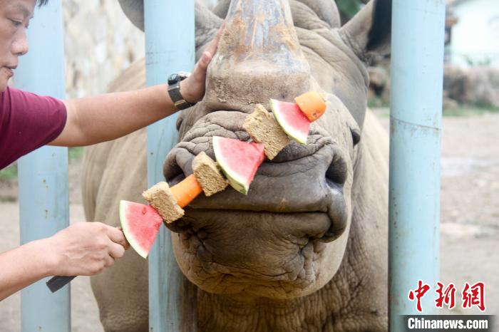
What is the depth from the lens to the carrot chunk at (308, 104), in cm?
242.0
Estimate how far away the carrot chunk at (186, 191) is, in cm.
236.1
